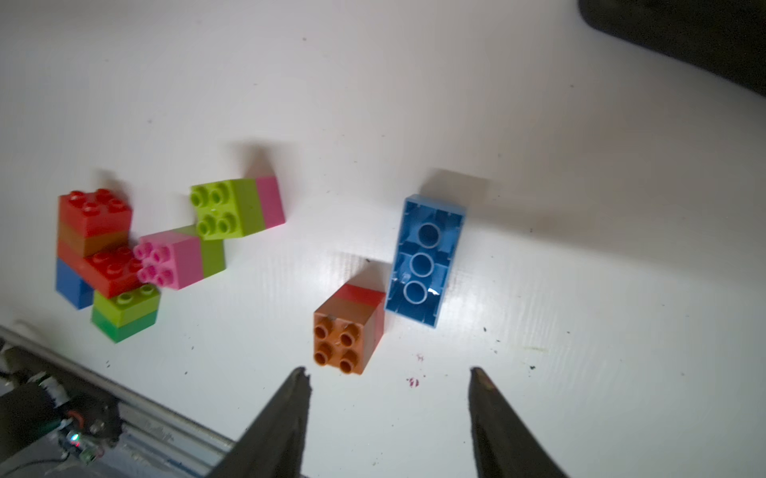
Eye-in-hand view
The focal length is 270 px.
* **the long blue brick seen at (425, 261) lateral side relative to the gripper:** right
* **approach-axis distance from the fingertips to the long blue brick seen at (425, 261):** 2.3 inches
